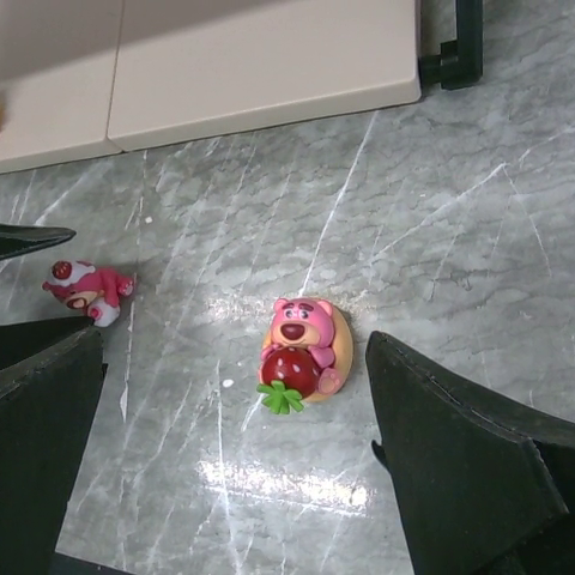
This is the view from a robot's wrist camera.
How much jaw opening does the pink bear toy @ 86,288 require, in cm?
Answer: Looks like 3.4cm.
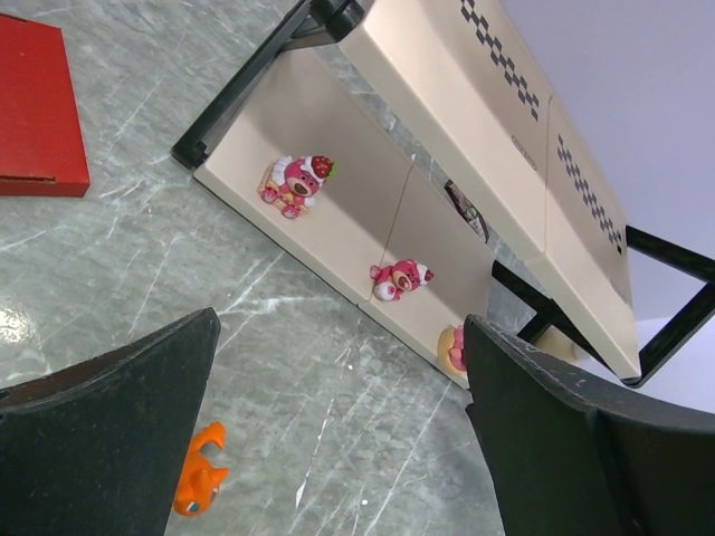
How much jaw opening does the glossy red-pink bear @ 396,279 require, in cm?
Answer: Looks like 3.4cm.
